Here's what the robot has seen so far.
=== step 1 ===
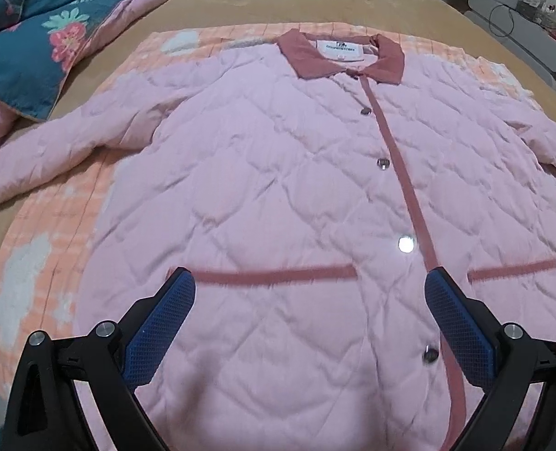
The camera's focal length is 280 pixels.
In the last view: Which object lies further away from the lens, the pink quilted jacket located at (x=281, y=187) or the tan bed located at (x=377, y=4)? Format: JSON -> {"value": "tan bed"}
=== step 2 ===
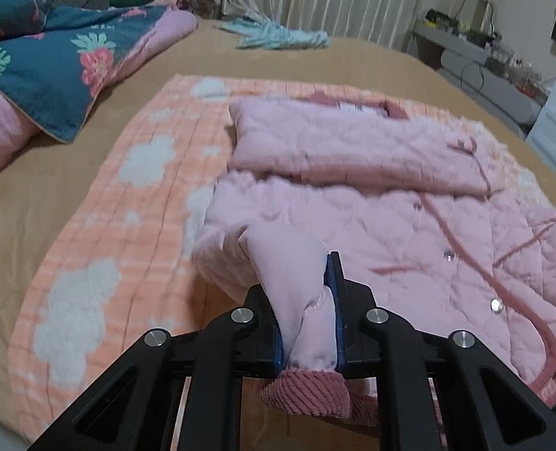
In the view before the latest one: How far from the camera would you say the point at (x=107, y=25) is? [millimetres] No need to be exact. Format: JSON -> {"value_mm": 519}
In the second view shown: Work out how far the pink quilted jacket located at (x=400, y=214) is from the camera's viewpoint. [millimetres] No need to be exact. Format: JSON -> {"value_mm": 345}
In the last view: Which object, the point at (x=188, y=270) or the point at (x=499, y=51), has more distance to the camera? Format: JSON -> {"value": "point at (x=499, y=51)"}
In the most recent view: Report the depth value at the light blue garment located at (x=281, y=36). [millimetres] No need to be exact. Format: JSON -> {"value_mm": 1019}
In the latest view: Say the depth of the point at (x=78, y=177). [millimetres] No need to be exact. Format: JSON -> {"value_mm": 374}
